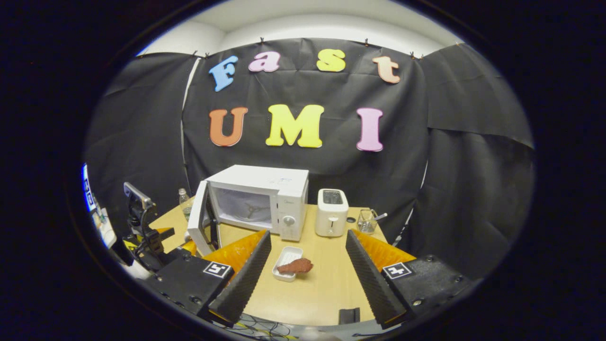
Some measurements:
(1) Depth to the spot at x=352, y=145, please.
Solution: roughly 34.7 inches
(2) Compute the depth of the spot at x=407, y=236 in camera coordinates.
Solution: roughly 36.4 inches
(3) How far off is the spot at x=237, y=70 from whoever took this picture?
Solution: roughly 29.4 inches
